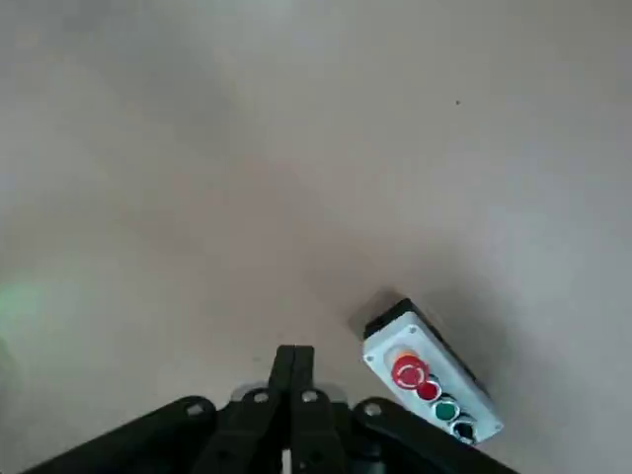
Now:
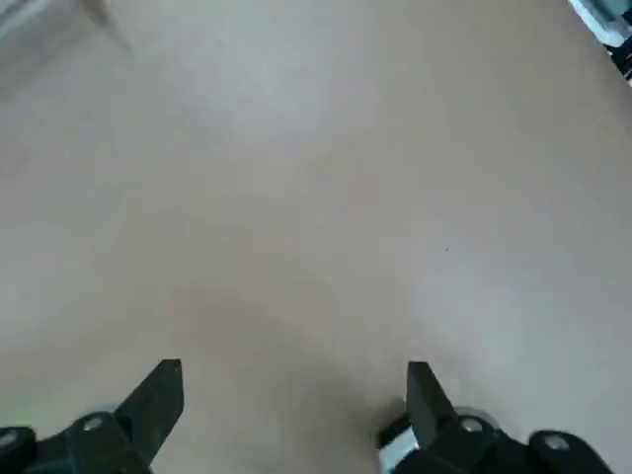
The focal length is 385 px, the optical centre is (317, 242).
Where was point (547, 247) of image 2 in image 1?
[585, 107]
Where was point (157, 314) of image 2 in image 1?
[112, 180]
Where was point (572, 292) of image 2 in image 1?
[610, 170]
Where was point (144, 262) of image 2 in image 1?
[94, 117]
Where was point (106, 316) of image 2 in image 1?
[58, 180]
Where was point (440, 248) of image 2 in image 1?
[443, 105]
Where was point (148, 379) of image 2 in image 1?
on the gripper
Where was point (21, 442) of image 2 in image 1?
on the gripper
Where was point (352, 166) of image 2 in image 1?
out of view
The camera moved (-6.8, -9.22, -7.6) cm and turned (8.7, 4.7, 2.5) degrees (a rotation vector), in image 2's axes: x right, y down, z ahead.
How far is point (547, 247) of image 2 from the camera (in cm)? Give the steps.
Same point in image 1: (585, 107)
Lens distortion: small
Corrected for the turn = (585, 107) rotated by (-8.7, -4.7, -2.5) degrees = (527, 165)
Shift in y = 165 − 247 = -82 px
Pixels from centre = 165 − 242 = -77 px
Depth = (focal length × move down − pixels from centre × move ahead) / shift = (385 × (-9.22) − (-77) × (-7.6)) / (-82) = (-3549.7 − 585.2) / (-82) = -4134.9 / (-82) = 50.4 cm
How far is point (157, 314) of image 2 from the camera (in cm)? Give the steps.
Same point in image 1: (112, 180)
Lens distortion: small
Corrected for the turn = (112, 180) rotated by (-8.7, -4.7, -2.5) degrees = (71, 247)
Shift in x = 71 − 157 = -86 px
Pixels from centre = 71 − 317 = -246 px
Depth = (focal length × move right − pixels from centre × move ahead) / shift = (385 × (-6.8) − (-246) × (-7.6)) / (-86) = (-2618 − 1869.6) / (-86) = -4487.6 / (-86) = 52.2 cm
